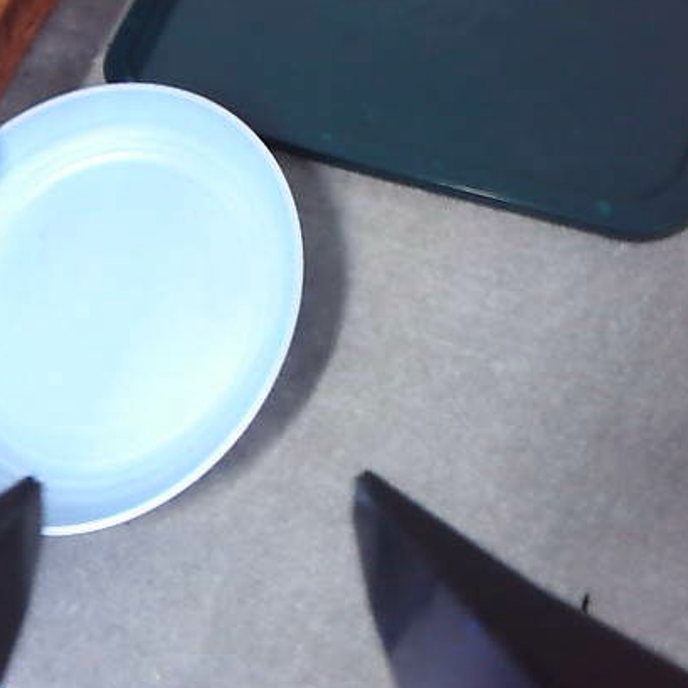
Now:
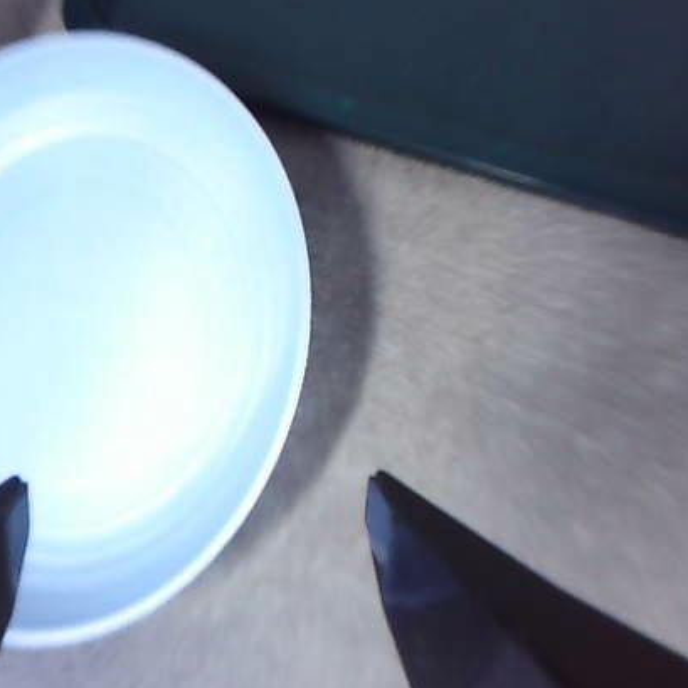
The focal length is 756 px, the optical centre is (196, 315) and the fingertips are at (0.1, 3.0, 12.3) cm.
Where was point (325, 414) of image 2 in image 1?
[309, 360]
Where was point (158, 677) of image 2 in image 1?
[174, 569]
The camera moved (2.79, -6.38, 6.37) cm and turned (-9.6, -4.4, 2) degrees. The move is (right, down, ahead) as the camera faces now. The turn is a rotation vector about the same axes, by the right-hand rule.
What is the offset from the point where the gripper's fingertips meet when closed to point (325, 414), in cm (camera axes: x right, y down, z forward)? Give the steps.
In image 1: (309, 360)
Lens distortion: small
Without the rotation = (309, 360) rotated by (9.6, 4.4, -2) degrees = (369, 228)
Disparity in y = 228 − 414 = -186 px
Pixels from centre = 228 − 315 = -87 px
Depth = (focal length × move down − pixels from centre × move ahead) ÷ disparity = (756 × (-6.38) − (-87) × 6.37) ÷ (-186) = (-4823.28 − (-554.19)) ÷ (-186) = -4269.09 ÷ (-186) = 23.0 cm
Right of the camera = (x − centre x) × depth ÷ focal length = (325 − 196) × 23.0 ÷ 756 = 3.9 cm
Down from the camera = (y − centre y) × depth ÷ focal length = (414 − 315) × 23.0 ÷ 756 = 3.0 cm
Offset = (right, down, depth) − fingertips = (3.9, 3.0, 23.0) − (0.1, 3.0, 12.3) = (3.8, 0.0, 10.7) cm
Between the fingers? no
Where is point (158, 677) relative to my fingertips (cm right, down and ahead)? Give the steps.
In image 1: (174, 569)
Lens distortion: small
Without the rotation = (174, 569) rotated by (9.6, 4.4, -2) degrees = (238, 434)
Disparity in y = 434 − 677 = -243 px
Pixels from centre = 434 − 315 = 119 px
Depth = (focal length × move down − pixels from centre × move ahead) ÷ disparity = (756 × (-6.38) − 119 × 6.37) ÷ (-243) = (-4823.28 − 758.03) ÷ (-243) = -5581.31 ÷ (-243) = 23.0 cm
Right of the camera = (x − centre x) × depth ÷ focal length = (158 − 196) × 23.0 ÷ 756 = -1.2 cm
Down from the camera = (y − centre y) × depth ÷ focal length = (677 − 315) × 23.0 ÷ 756 = 11.0 cm
Offset = (right, down, depth) − fingertips = (-1.2, 11.0, 23.0) − (0.1, 3.0, 12.3) = (-1.3, 8.0, 10.7) cm
Between the fingers? no
